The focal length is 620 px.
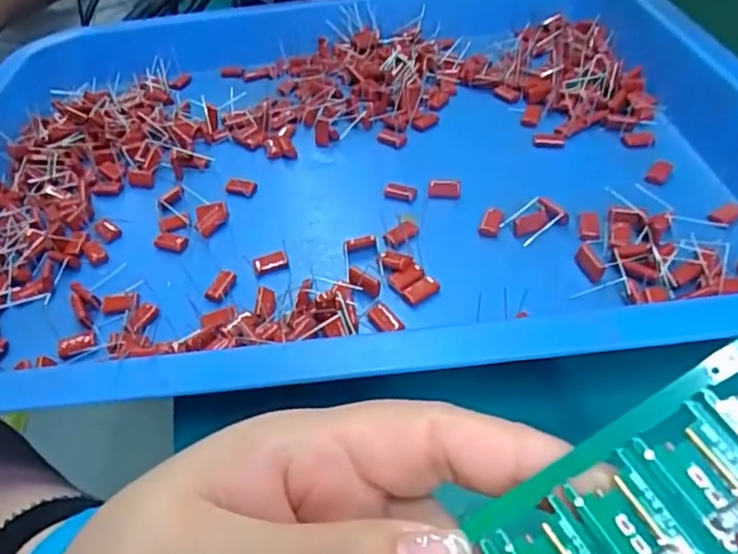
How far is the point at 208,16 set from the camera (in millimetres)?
435

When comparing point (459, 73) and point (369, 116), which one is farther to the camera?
point (459, 73)

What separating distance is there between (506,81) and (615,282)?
176 mm

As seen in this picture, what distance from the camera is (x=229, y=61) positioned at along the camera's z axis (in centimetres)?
43.2

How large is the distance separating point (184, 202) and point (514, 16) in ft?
0.863

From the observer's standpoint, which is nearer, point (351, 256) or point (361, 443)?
point (361, 443)

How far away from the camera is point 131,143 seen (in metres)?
0.357

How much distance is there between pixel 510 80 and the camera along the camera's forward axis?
38.7 centimetres

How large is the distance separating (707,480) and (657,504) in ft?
0.034

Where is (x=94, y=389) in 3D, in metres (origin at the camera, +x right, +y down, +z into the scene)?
(-0.092, 0.038, 0.202)

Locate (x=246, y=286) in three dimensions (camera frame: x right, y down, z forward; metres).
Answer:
(-0.057, 0.005, 0.281)

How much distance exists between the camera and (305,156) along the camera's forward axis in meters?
0.344

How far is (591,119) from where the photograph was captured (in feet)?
1.157

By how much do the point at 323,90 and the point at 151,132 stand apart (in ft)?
0.353

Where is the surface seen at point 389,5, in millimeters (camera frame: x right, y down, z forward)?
(14, -193, 438)

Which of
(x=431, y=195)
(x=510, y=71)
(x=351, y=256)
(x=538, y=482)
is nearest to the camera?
(x=538, y=482)

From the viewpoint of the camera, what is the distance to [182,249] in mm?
298

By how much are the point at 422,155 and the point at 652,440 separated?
0.764 ft

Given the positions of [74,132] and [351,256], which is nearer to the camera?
[351,256]

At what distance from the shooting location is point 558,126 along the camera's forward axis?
0.348 metres

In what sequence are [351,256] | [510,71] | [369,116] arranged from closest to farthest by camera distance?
1. [351,256]
2. [369,116]
3. [510,71]

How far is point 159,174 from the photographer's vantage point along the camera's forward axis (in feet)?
1.128

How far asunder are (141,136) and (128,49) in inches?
4.39
